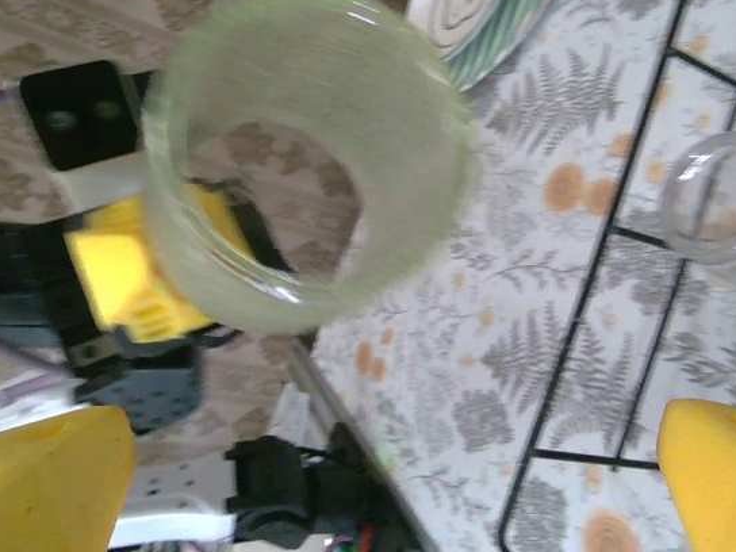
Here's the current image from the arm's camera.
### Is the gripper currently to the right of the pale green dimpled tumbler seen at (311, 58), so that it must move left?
yes

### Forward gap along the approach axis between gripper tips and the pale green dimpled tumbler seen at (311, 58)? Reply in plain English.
The along-axis distance from the fingertips to the pale green dimpled tumbler seen at (311, 58) works out to 3.7 centimetres.

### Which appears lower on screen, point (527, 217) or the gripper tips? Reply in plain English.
The gripper tips are lower in the image.

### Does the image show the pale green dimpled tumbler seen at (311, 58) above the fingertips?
Yes.

